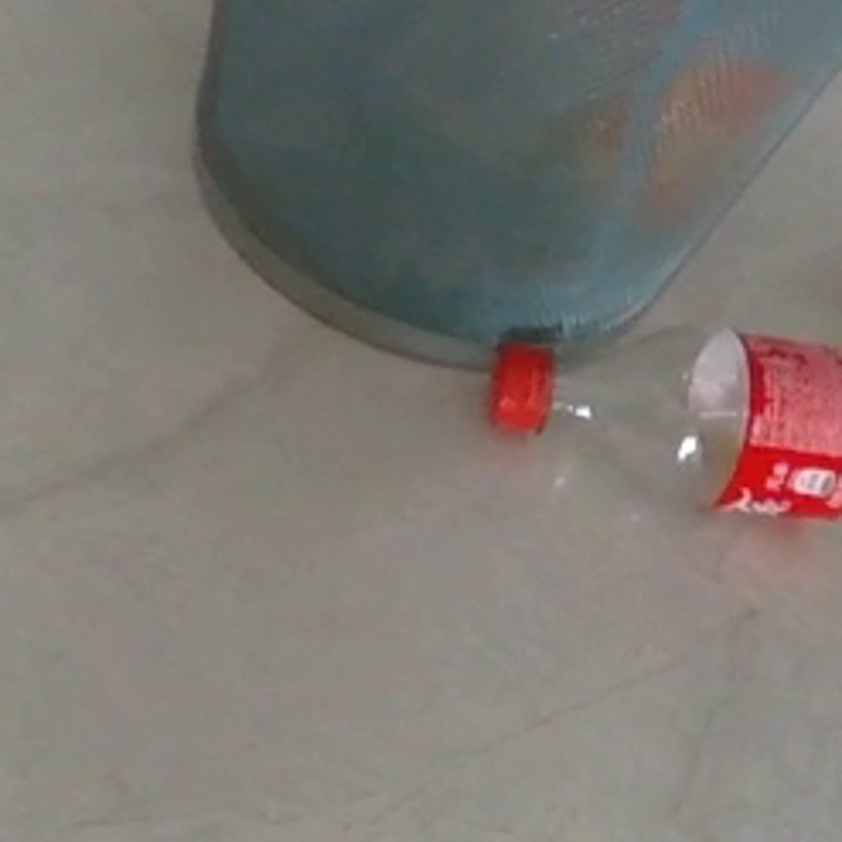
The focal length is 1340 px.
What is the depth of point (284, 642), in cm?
42.2
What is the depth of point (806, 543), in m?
0.492
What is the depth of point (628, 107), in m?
0.405
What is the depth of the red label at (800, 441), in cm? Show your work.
Real size ≈ 5.9 cm
Opposite edges: (790, 511), (815, 346)
Size in pixels = √((815 - 790)² + (511 - 346)²) = 167 px
Depth = focal length × real size / size in pixels = 1340 × 5.9 / 167 = 47.3 cm
